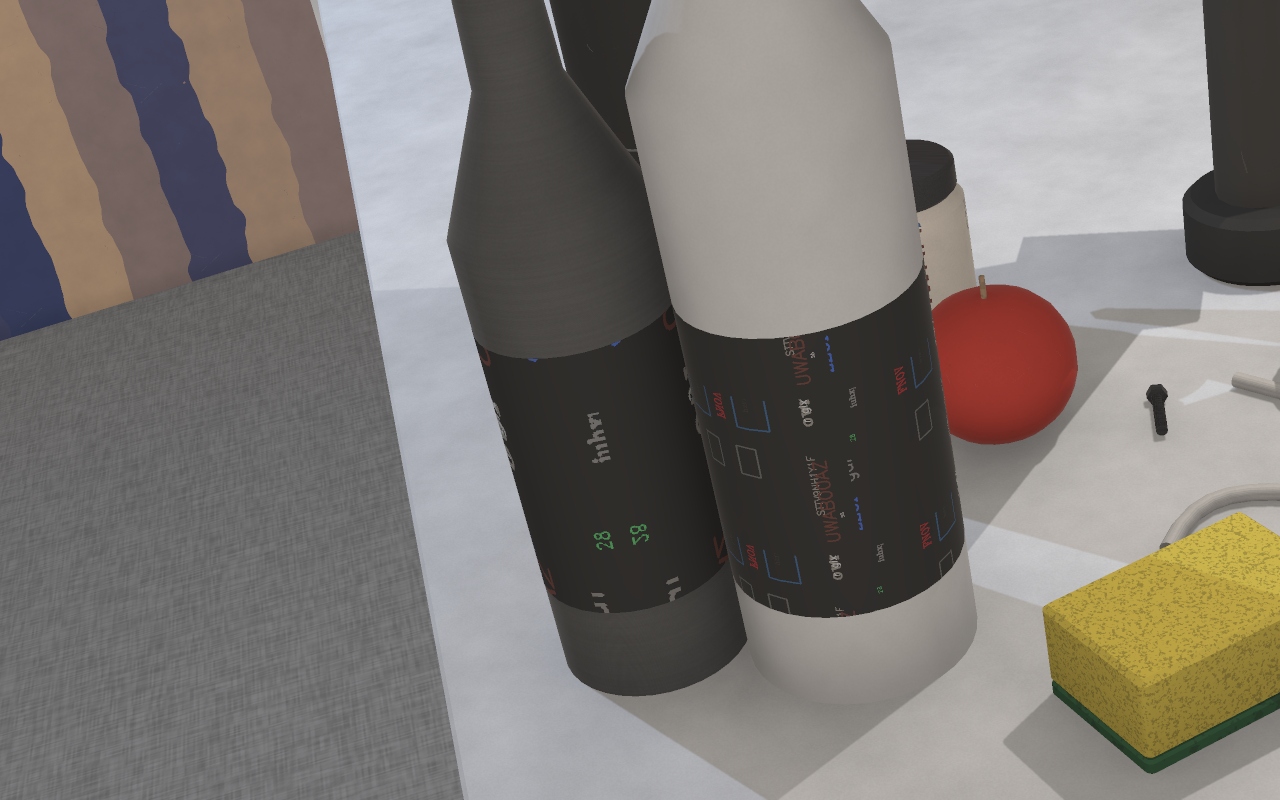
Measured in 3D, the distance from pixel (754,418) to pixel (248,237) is 3.008 meters.
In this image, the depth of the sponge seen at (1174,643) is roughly 0.633 meters.
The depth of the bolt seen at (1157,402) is 0.822 meters.
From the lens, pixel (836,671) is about 0.696 meters away.
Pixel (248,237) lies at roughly 3.542 meters from the camera.
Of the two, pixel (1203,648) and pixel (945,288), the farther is pixel (945,288).
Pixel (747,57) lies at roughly 0.588 meters from the camera.
